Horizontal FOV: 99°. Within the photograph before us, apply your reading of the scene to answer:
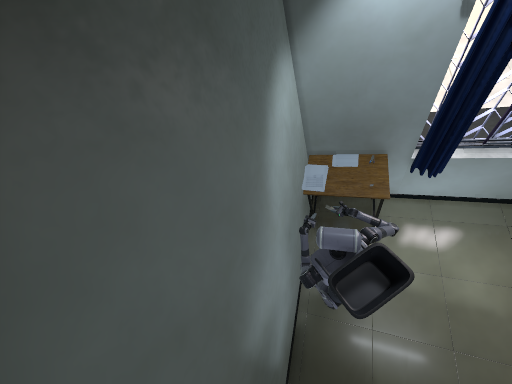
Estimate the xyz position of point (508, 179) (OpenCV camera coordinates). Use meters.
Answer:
(2.331, -0.115, 2.015)

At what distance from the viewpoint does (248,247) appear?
102.1 cm

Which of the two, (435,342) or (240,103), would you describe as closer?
(240,103)

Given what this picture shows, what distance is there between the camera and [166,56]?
0.51m

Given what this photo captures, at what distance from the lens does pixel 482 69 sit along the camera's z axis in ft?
4.23

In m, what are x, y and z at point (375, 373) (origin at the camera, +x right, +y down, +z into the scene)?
(1.032, 1.567, 1.884)

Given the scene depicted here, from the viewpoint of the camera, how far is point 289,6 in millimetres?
1320

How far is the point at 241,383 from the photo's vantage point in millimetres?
1028

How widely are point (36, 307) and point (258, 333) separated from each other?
1141 mm

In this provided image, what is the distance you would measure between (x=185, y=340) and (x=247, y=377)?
70.3cm

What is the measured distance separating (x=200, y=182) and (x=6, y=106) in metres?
0.42

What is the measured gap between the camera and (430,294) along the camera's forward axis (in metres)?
2.06

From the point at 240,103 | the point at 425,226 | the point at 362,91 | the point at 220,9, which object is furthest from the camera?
the point at 425,226

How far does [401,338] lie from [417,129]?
72.32 inches

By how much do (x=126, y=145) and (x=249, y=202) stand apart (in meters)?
0.63

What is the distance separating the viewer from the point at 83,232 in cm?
36.8

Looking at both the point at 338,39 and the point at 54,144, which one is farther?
the point at 338,39

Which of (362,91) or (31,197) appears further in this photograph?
(362,91)

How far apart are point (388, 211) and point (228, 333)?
2420 millimetres

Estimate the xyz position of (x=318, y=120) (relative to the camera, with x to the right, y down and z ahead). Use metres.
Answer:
(0.565, -0.647, 1.974)

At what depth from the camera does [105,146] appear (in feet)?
1.29

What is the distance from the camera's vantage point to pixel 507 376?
1665 millimetres

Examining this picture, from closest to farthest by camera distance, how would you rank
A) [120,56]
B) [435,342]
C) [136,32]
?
[120,56] → [136,32] → [435,342]
